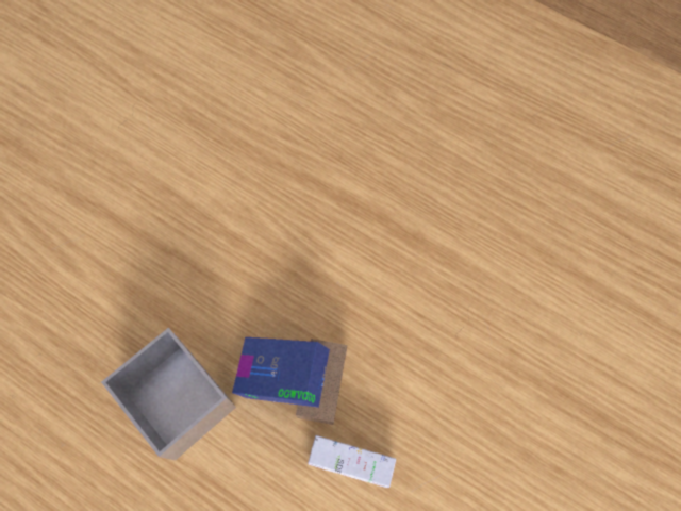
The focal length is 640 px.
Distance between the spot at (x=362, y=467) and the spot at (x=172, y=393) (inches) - 6.9 inches
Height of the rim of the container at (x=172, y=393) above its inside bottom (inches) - 2.1 inches
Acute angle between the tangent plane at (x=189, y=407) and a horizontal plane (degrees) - 0°
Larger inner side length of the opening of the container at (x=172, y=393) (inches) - 2.8 inches
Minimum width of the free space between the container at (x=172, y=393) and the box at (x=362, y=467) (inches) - 2.9 inches
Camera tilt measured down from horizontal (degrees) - 70°
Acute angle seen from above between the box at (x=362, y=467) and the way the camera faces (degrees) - 78°
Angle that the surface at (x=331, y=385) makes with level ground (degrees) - 0°
